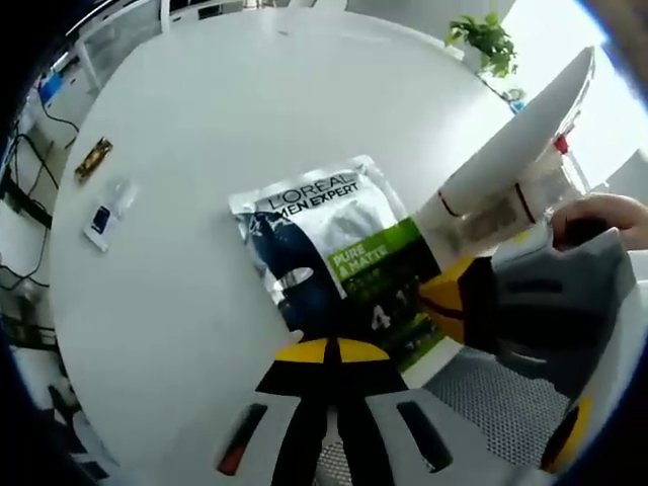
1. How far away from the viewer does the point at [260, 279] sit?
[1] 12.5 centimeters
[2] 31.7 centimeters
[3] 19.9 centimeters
1
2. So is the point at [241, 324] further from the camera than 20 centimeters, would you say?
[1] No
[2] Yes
1
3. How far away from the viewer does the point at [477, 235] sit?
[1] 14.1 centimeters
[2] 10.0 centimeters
1
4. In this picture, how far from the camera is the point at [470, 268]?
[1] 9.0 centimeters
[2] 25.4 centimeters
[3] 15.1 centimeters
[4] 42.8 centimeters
1
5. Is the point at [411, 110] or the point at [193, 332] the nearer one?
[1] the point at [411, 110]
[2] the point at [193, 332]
2
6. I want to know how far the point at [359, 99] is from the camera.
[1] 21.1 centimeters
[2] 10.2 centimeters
1
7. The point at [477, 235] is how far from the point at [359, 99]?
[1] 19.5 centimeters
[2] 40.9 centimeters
1
